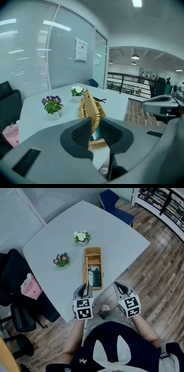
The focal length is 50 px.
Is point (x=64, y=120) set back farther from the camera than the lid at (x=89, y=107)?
Yes.
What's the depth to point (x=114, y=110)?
38.2 cm.
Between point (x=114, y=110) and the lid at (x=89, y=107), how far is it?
32.4 cm.
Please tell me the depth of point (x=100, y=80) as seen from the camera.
232.0 cm.
